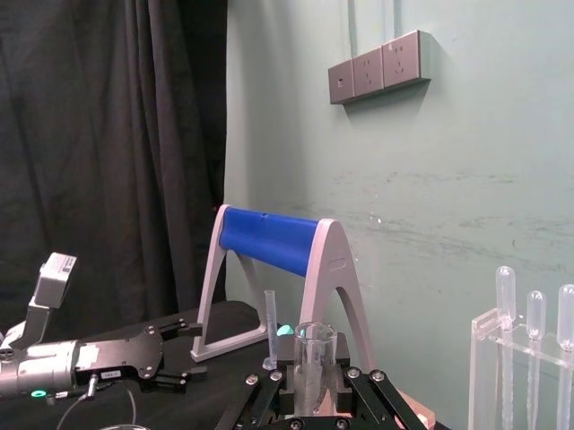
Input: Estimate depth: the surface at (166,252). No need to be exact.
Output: Around 1084 millimeters
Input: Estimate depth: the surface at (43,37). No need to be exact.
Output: Around 1039 millimeters
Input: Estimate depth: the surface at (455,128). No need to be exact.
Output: Around 658 millimeters
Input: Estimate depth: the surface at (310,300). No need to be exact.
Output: Around 404 millimeters
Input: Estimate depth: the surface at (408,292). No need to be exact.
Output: Around 796 millimeters
